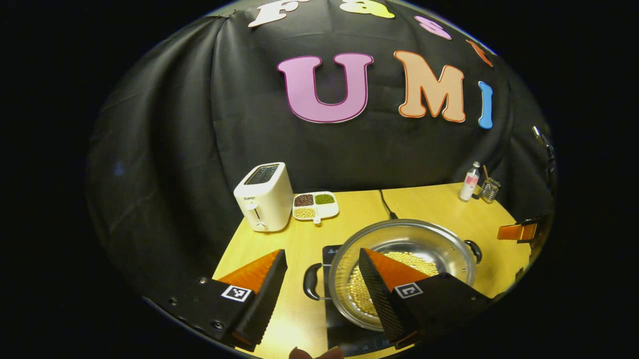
(1) From the camera, how far is the spot at (328,161)? Report lengths in meters. Answer in JSON.
Solution: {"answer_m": 0.564}
(2) please estimate depth for the spot at (366,279)
Report lengths in meters. Answer in JSON.
Solution: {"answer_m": 0.110}
(3) What distance separates the spot at (342,149) from the camera? Report lengths in meters. Answer in JSON.
Solution: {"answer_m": 0.539}
(4) How far is the spot at (255,137) away from the spot at (328,161)? Report lengths in meters. Answer in JSON.
Solution: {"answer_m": 0.284}
(5) Depth-wise, how much farther is the spot at (240,218) than the spot at (367,223)? Report lengths in meters. Answer in JSON.
Solution: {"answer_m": 0.196}
(6) Find the distance between the spot at (255,137) and the camera. Report lengths in meters. Answer in JSON.
Solution: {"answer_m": 0.520}
(7) Report the depth value at the spot at (235,260). Report lengths in meters. Answer in JSON.
Solution: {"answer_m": 0.324}
